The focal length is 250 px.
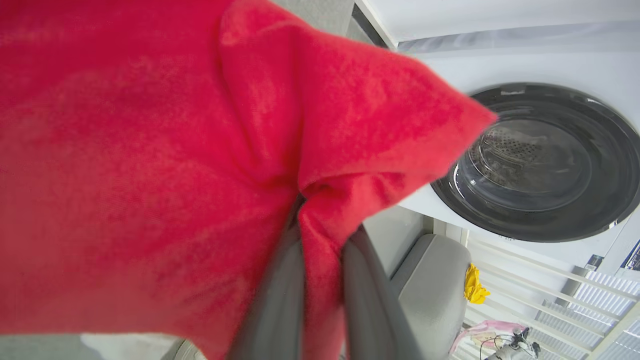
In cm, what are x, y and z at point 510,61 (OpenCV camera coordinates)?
(44.1, -26.8, 54.5)

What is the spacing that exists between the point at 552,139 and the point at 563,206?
0.227 meters

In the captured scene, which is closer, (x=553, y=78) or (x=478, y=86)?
(x=553, y=78)

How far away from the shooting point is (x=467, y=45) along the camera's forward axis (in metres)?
0.627

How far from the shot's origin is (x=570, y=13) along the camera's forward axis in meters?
0.493

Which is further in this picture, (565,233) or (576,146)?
(565,233)

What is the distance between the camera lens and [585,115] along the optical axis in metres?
0.500

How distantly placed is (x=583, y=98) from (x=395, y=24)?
0.497m

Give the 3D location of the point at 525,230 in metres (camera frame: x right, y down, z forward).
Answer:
(0.644, 0.163, 0.739)

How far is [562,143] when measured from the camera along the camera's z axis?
551mm

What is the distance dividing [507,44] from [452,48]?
0.127 m

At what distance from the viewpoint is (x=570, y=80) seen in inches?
19.22

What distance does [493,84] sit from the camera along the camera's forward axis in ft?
1.930

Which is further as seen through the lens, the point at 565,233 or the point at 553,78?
the point at 565,233

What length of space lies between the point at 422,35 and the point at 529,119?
380mm

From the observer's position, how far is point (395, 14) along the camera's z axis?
68.3cm

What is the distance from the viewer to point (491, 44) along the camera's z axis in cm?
58.8

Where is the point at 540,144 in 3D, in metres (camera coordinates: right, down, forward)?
(0.533, -0.080, 0.568)

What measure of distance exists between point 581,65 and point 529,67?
0.294 feet

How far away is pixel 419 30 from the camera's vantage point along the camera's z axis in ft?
2.329

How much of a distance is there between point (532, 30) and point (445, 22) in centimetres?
20.4
